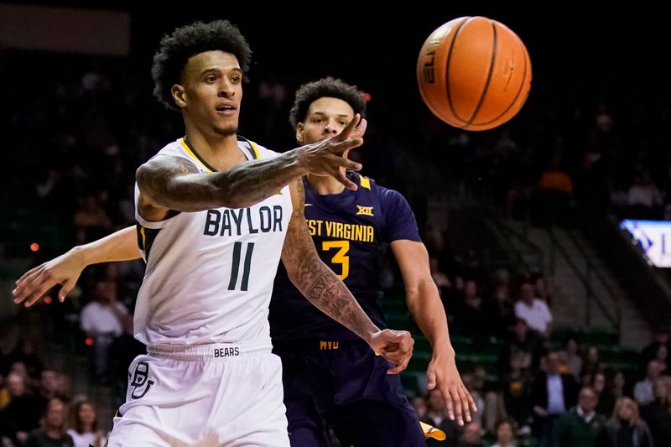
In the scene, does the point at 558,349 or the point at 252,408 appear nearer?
the point at 252,408

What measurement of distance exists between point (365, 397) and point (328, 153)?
1.92 metres

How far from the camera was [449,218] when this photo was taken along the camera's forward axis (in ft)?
50.1

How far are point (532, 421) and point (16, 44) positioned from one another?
10823 mm

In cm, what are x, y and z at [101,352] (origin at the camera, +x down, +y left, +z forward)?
(129, 234, 1057)

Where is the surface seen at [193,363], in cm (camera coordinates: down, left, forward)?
(50, 51, 379)

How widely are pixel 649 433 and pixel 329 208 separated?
6.95 m

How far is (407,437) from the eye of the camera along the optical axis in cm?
471

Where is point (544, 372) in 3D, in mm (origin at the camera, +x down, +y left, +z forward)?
(1584, -2221, 11219)

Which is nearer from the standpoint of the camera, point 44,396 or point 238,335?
point 238,335

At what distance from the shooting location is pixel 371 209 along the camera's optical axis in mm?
5129

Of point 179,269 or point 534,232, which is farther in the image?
point 534,232

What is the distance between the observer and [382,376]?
16.0ft

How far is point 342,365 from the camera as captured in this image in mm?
4840

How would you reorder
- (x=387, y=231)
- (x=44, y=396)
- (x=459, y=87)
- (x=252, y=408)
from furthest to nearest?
(x=44, y=396) > (x=459, y=87) > (x=387, y=231) > (x=252, y=408)

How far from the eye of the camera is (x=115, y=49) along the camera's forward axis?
59.3 feet

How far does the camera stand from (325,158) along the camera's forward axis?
3.15 m

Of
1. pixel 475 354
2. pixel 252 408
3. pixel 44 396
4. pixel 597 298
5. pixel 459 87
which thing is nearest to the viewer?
pixel 252 408

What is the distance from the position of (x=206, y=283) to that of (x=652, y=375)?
30.7ft

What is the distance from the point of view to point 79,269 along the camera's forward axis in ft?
15.0

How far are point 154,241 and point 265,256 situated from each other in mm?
412

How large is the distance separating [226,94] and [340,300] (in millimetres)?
956

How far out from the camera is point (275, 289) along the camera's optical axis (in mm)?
4922
